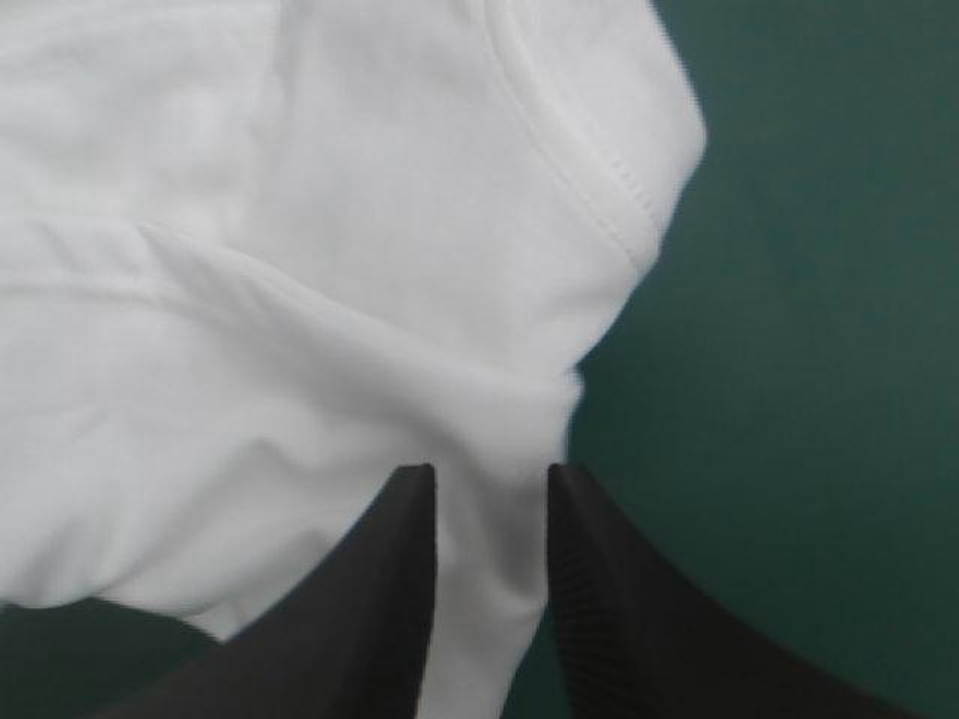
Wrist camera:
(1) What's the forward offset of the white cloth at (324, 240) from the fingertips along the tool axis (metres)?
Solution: 0.079 m
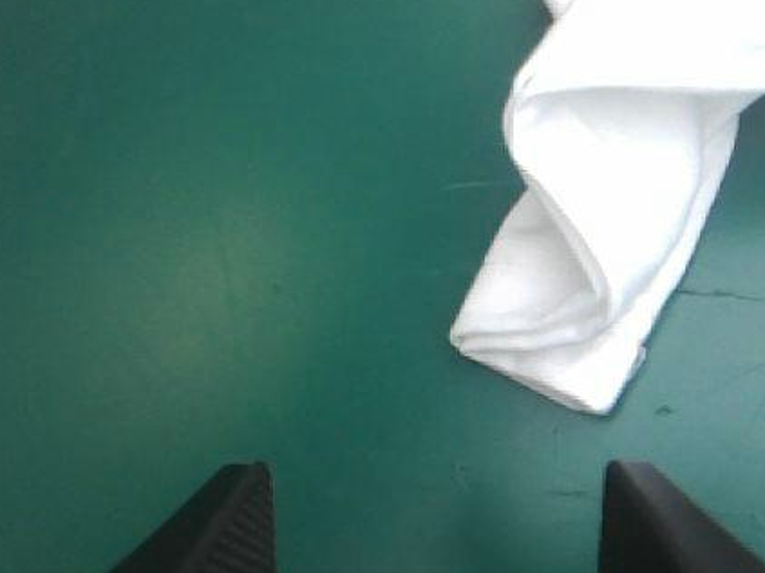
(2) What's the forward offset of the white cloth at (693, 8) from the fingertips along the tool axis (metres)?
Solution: 0.060 m
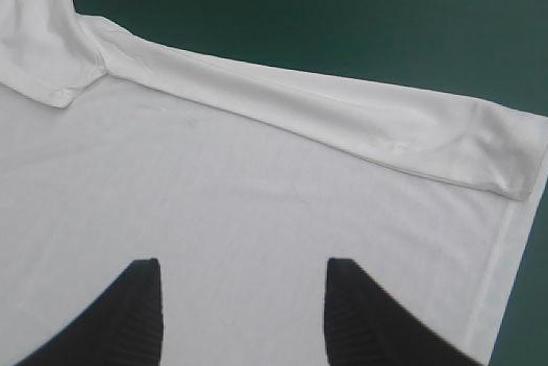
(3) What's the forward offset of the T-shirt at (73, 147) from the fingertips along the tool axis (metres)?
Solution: 0.383 m
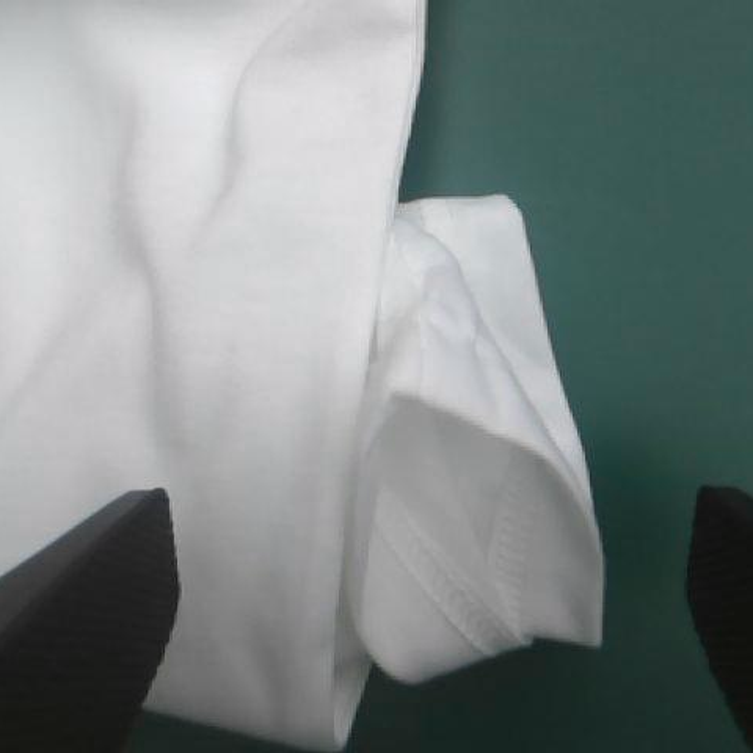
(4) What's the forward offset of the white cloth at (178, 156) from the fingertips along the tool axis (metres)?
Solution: 0.077 m
